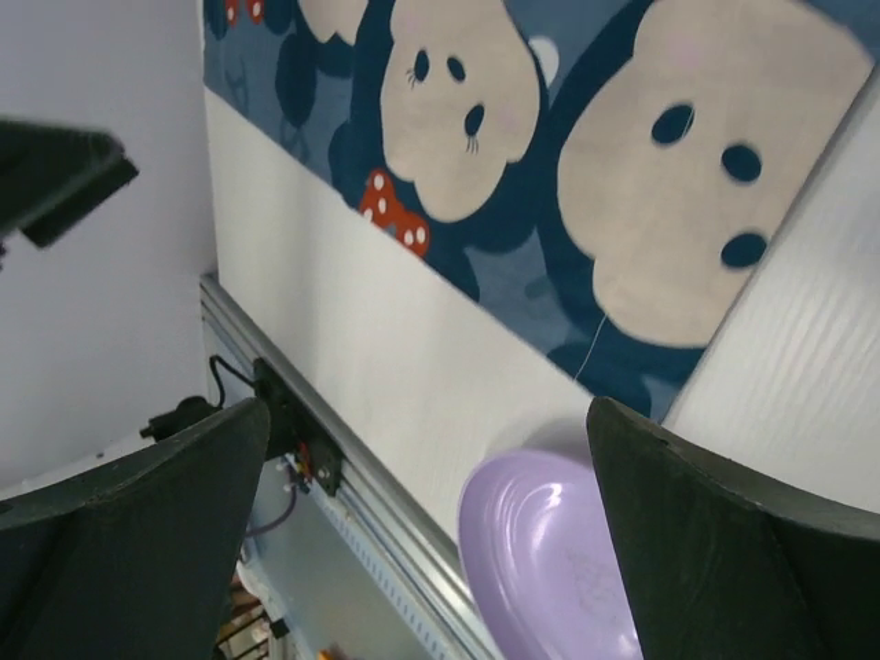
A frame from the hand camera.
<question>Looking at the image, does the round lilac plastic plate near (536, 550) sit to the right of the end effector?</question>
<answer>Yes.</answer>
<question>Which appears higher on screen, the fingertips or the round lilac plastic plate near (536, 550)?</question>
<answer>The fingertips.</answer>
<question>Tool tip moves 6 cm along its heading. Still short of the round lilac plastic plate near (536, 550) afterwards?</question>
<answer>No.</answer>
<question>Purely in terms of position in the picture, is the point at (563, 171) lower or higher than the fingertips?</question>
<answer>Higher.</answer>
